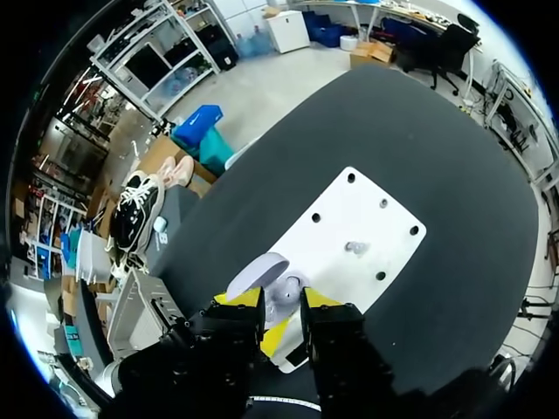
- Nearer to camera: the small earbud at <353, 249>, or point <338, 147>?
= small earbud at <353, 249>
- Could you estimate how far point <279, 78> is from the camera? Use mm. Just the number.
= 1573
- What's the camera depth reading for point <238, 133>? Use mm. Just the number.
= 1452
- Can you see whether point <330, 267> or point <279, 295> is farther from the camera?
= point <330, 267>
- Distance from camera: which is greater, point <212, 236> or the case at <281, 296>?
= point <212, 236>
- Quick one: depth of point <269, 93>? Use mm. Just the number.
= 1526
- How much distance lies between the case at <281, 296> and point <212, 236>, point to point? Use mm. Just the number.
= 240
